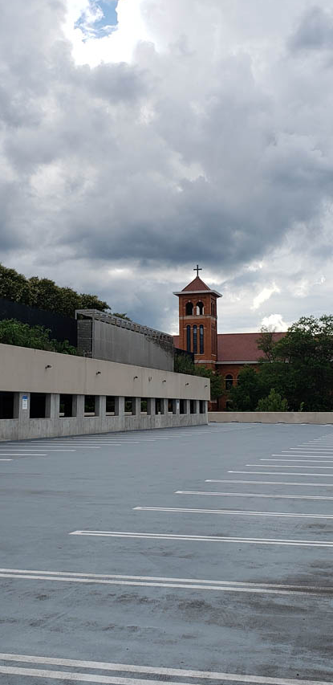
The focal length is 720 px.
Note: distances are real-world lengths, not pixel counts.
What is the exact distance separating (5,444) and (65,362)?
7.98 meters

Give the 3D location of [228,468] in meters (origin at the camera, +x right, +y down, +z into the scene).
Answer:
(1.58, 3.21, 18.47)

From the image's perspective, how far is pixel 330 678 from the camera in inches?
172

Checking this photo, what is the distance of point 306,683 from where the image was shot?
170 inches

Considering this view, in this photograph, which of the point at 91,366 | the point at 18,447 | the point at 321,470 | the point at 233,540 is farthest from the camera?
the point at 91,366

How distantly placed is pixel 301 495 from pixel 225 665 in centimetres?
883

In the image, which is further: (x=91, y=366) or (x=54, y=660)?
(x=91, y=366)

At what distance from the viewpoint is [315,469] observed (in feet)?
61.4

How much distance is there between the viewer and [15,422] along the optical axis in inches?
1181

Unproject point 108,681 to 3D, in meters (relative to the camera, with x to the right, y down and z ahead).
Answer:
(-0.34, 1.99, 4.33)

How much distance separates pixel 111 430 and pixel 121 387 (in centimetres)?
292

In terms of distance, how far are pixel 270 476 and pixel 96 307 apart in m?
58.1

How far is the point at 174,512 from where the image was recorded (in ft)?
35.3

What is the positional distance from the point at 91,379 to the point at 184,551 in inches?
1181

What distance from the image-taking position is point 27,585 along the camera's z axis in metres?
6.47

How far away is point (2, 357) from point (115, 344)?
1874cm

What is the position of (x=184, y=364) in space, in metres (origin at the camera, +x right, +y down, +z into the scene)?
(1.67, 2.06, 68.08)

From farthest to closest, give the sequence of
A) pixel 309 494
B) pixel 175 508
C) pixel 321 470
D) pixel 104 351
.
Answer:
pixel 104 351 → pixel 321 470 → pixel 309 494 → pixel 175 508

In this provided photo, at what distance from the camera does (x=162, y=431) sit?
45468 mm

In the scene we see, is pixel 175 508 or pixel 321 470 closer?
pixel 175 508

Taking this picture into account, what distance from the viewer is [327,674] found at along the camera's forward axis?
14.6 ft

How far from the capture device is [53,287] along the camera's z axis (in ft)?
225

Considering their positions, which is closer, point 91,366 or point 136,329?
point 91,366
